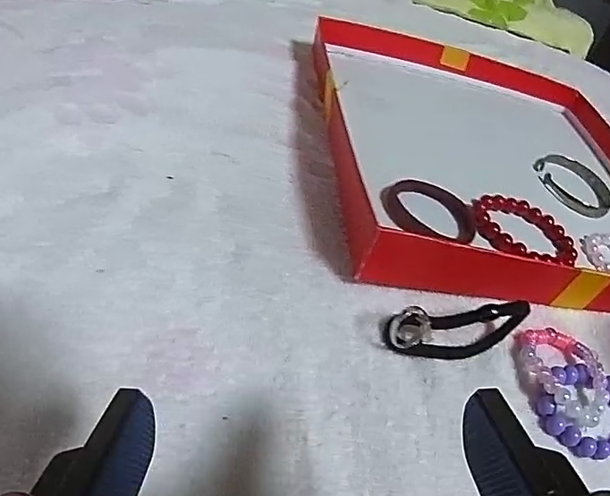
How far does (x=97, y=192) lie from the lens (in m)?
0.257

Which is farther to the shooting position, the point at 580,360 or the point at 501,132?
the point at 501,132

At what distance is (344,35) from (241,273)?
0.270 meters

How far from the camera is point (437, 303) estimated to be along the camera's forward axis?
255 millimetres

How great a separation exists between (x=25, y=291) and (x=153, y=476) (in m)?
0.094

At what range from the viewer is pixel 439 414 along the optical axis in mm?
212

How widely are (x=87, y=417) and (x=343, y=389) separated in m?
0.098

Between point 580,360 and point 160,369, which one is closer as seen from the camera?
point 160,369

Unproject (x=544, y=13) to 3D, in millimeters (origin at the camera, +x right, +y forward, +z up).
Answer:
(366, 729, 359)

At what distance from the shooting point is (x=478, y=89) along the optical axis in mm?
449

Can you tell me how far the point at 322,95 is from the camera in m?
0.355

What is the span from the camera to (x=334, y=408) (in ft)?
0.668

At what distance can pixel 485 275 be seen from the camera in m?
0.250

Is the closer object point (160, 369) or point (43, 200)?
point (160, 369)

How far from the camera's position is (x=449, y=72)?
17.87 inches

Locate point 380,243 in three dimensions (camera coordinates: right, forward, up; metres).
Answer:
(0.032, 0.232, 0.002)

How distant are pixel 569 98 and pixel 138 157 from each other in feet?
1.329
